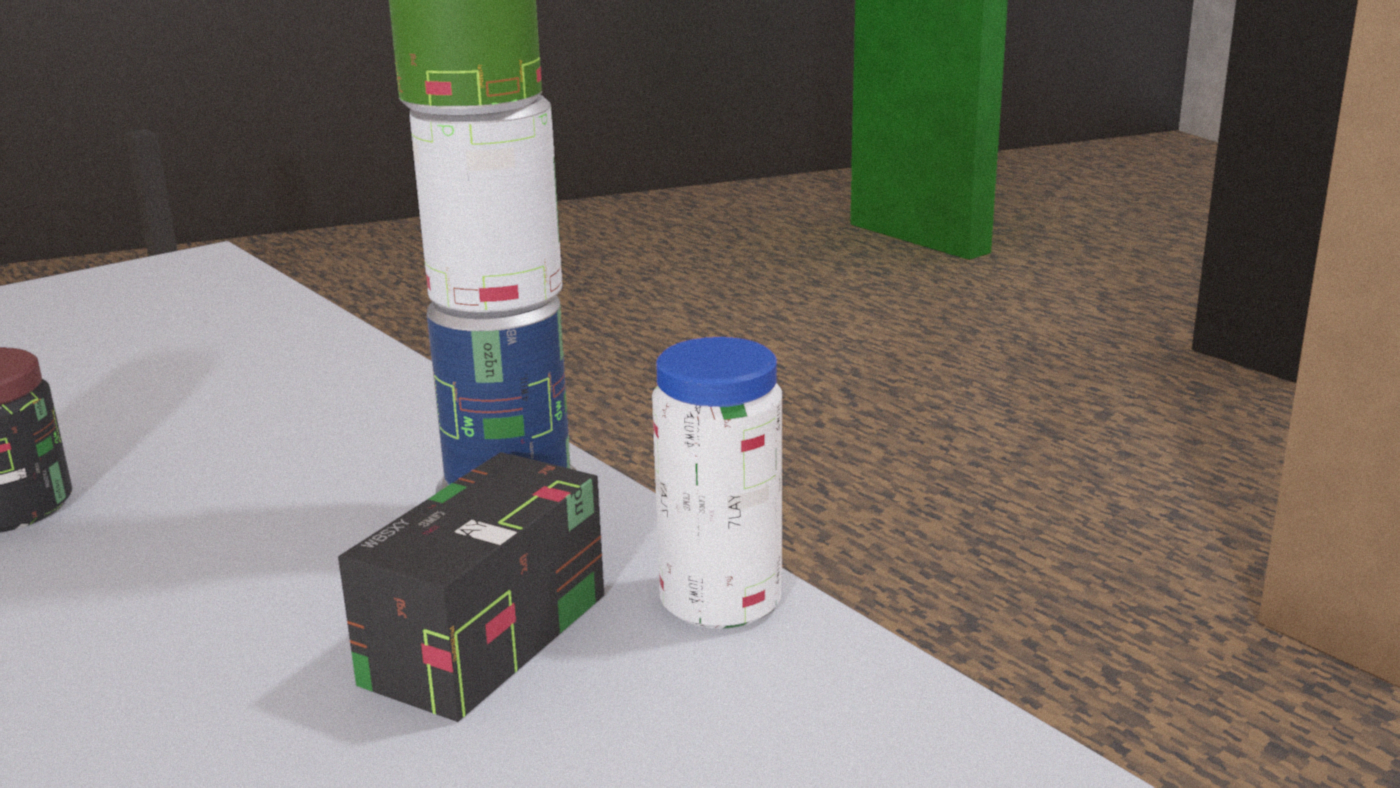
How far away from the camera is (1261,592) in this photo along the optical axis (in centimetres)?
214.7

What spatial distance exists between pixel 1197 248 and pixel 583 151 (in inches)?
73.07

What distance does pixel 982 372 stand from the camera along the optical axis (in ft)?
9.828

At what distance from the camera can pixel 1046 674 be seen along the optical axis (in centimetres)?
195.8

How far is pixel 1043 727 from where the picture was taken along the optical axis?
640mm

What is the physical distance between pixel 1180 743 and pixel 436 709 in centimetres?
141.3

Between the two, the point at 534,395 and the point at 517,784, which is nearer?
the point at 517,784

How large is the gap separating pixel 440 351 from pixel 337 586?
144mm

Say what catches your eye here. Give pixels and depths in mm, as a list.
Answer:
- can [488,209]: 718 mm
- jar [718,480]: 682 mm

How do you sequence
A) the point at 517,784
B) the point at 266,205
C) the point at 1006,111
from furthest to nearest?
the point at 1006,111
the point at 266,205
the point at 517,784

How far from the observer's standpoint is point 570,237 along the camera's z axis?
400.4 cm

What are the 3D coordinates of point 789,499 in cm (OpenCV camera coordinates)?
(16.0, 18.9, 246.7)

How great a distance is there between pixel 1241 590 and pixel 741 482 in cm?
170.5

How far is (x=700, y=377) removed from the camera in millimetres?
667

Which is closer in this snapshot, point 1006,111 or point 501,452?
point 501,452

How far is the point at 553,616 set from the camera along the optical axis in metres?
0.710

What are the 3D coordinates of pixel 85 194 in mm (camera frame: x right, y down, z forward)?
(-1729, -561, 3885)

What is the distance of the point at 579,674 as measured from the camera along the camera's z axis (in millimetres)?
687
